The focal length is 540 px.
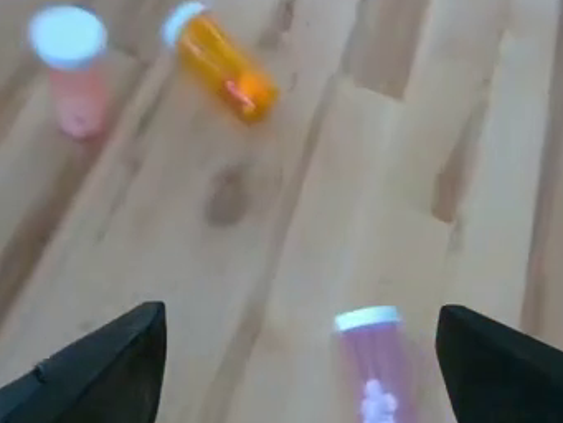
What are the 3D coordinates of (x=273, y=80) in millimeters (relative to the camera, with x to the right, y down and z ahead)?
(-5, -72, 299)

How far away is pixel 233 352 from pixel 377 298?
0.247 ft

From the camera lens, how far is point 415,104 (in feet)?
1.036

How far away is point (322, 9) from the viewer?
33.1cm

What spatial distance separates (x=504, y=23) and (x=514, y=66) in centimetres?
3.5

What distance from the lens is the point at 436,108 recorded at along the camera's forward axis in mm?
318

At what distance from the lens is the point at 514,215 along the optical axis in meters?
0.299

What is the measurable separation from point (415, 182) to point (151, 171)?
0.140 m

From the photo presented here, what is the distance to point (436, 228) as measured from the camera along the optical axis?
0.284 metres

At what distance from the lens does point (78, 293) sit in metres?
0.229

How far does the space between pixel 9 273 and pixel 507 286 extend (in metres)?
0.242

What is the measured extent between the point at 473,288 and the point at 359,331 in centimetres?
6.8

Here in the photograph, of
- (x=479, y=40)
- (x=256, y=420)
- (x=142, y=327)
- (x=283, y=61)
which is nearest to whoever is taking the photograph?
(x=142, y=327)

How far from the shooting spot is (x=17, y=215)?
0.776 ft

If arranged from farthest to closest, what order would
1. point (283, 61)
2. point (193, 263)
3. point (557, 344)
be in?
point (283, 61)
point (557, 344)
point (193, 263)

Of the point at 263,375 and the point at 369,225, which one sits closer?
the point at 263,375

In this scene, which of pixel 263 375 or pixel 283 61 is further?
pixel 283 61

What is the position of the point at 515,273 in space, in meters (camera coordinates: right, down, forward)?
(0.123, 0.033, 0.284)

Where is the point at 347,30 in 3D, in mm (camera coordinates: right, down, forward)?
(39, -108, 328)

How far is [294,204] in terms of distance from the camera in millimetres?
271

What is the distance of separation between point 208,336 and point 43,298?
73 mm

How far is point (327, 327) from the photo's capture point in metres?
0.249

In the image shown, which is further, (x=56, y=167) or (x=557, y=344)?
(x=557, y=344)
